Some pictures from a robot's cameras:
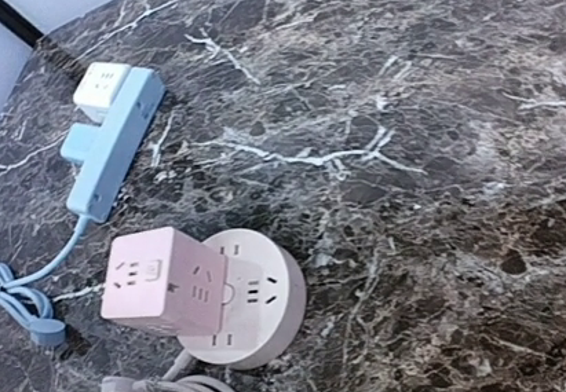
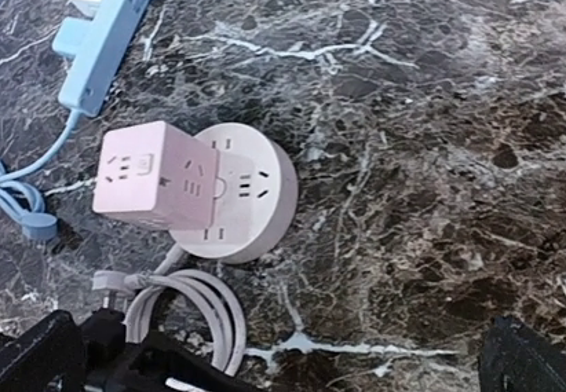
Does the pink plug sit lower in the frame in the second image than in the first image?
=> no
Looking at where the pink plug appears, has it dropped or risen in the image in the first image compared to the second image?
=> dropped
